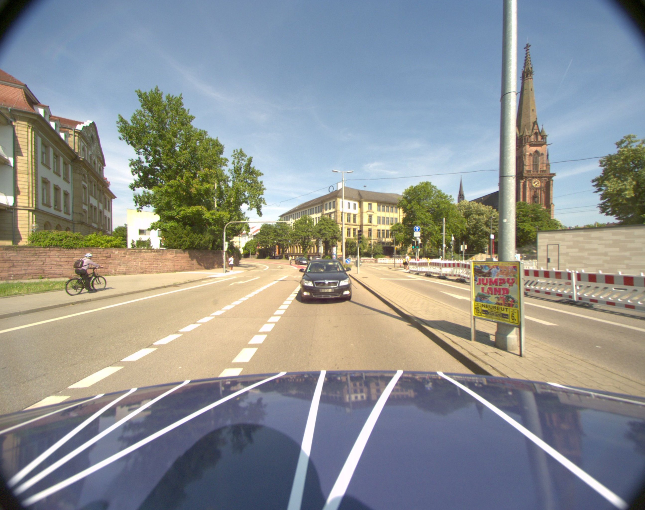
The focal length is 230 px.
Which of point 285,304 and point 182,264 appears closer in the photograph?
point 285,304

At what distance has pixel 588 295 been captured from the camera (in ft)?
33.1

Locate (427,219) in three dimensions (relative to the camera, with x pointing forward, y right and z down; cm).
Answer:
(5399, 2485, -911)

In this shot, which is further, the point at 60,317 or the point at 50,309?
the point at 50,309

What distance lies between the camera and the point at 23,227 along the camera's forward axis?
72.2 feet

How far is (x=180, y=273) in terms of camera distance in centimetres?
2195

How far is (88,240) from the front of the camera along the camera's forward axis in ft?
57.2

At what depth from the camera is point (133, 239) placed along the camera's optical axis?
202ft

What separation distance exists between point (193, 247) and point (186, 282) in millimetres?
10845

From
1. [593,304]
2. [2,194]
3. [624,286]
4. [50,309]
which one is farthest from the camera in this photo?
[2,194]

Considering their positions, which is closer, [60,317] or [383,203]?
[60,317]

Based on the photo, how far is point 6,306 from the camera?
781cm

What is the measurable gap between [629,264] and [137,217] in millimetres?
90053

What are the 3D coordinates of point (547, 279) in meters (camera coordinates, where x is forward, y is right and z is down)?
(8.23, 8.11, 0.81)

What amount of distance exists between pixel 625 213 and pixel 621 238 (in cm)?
4087

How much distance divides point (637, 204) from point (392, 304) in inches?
1978

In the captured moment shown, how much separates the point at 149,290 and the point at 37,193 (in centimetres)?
2416

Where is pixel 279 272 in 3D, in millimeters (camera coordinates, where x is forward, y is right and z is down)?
(24397, -4753, 1582)

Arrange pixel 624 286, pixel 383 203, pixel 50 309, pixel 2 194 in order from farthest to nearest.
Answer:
pixel 383 203, pixel 2 194, pixel 50 309, pixel 624 286

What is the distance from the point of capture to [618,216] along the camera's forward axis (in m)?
35.9

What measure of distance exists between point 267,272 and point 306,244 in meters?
48.7

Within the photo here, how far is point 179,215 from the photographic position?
82.8 ft

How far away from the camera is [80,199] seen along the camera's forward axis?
106 ft
